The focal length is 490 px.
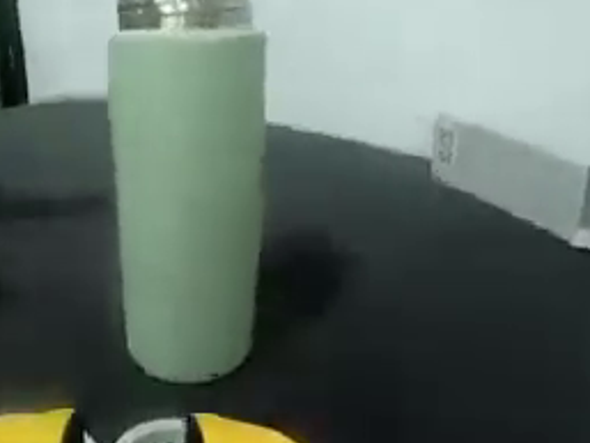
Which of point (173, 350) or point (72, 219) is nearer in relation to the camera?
point (173, 350)

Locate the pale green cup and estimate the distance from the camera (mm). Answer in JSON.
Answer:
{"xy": [187, 193], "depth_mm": 169}

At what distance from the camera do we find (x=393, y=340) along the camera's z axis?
9.74 inches

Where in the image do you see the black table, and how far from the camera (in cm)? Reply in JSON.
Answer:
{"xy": [513, 354], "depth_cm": 24.0}

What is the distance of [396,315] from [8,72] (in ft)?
3.184

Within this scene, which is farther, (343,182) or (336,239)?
(343,182)

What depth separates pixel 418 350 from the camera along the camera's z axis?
0.791ft

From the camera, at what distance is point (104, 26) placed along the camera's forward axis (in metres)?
0.736

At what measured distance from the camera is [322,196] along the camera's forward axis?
42.3 centimetres

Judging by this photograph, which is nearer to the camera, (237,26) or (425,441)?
(237,26)

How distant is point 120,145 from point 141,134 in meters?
0.013

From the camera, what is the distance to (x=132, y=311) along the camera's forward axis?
20.0 cm

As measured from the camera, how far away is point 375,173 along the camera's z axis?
489mm

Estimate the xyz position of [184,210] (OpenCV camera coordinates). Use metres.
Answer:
(-0.040, -0.004, 0.172)

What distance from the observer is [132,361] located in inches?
8.37

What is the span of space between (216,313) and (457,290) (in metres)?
0.170

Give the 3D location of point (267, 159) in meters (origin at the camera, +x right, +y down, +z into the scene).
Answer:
(-0.028, -0.064, 0.506)

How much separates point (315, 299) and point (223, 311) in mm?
92

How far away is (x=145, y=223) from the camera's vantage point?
17.5 cm
